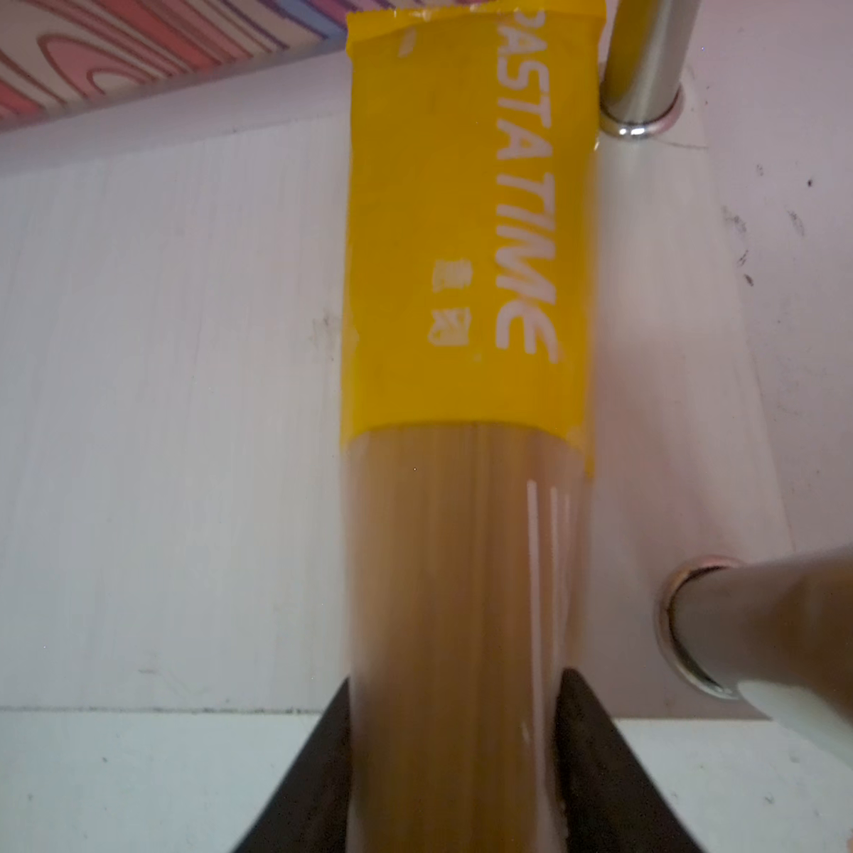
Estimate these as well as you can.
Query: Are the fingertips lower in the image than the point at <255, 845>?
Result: No
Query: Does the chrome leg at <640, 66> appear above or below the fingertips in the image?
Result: Above
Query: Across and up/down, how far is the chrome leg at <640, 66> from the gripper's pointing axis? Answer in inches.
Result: 2.3 in to the right, 4.5 in up
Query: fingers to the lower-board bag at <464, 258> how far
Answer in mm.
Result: Roughly 95 mm
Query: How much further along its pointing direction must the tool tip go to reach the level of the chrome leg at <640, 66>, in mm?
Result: Roughly 114 mm
